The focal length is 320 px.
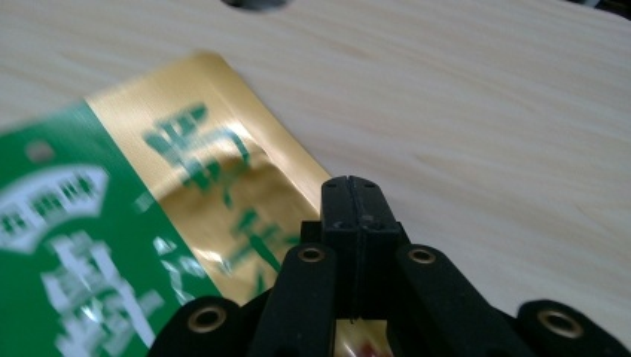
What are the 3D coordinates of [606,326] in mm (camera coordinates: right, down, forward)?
(104, 53, 116)

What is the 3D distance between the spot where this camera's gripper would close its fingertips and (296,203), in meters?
0.022

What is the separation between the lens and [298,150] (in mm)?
139

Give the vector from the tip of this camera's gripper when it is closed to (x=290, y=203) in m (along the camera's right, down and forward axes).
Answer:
(-0.018, 0.003, 0.014)

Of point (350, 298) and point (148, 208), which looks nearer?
point (350, 298)

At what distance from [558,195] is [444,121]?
5.9 centimetres

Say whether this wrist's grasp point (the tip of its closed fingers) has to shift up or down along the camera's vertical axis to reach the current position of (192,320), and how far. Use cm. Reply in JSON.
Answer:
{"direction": "down", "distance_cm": 1.8}

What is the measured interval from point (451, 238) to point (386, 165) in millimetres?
40

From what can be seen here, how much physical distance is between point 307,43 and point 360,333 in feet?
0.485

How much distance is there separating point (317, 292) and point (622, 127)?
0.638ft

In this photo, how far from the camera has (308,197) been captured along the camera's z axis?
128mm

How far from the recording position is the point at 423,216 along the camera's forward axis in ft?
0.431

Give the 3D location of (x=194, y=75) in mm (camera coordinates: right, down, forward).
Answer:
(-57, -49, 152)

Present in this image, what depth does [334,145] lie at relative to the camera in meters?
0.146

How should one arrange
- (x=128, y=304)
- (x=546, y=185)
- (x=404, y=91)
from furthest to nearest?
(x=404, y=91), (x=546, y=185), (x=128, y=304)

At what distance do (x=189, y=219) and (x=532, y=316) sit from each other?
0.347ft

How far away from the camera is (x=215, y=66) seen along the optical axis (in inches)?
6.17

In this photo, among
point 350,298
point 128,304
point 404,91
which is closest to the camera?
point 350,298

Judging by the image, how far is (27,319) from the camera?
3.89 inches

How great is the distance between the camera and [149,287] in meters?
0.106

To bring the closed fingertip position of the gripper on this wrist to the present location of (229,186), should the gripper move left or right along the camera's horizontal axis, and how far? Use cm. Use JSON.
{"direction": "left", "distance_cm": 4.2}

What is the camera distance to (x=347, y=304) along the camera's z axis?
0.078 meters

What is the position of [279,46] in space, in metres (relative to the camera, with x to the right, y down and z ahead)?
(-0.019, -0.071, 0.174)

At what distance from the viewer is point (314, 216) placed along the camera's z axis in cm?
11.8

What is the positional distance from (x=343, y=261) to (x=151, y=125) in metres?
0.106

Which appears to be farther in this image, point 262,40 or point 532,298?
point 262,40

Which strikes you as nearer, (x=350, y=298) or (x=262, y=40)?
(x=350, y=298)
